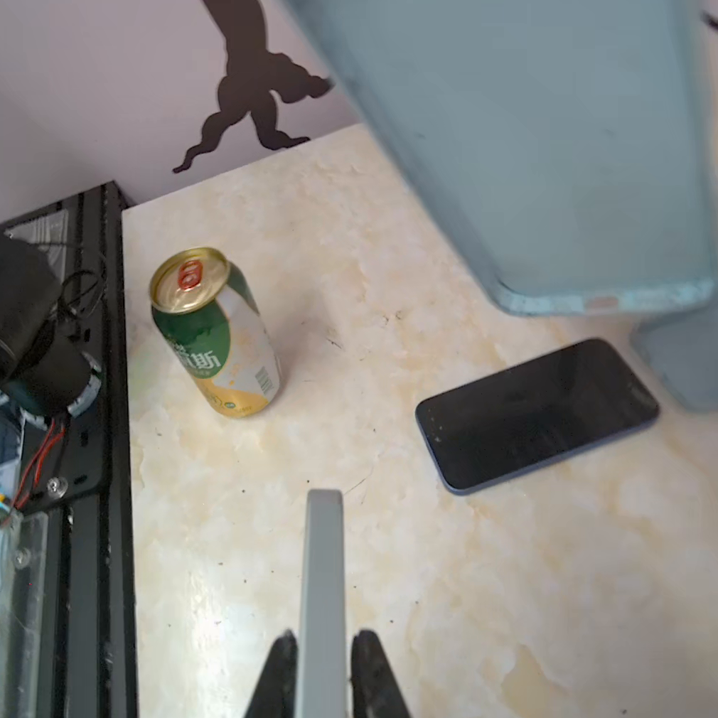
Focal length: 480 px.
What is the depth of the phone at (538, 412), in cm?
32.1
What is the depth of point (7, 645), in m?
0.31
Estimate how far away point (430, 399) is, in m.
0.35
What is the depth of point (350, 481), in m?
0.33
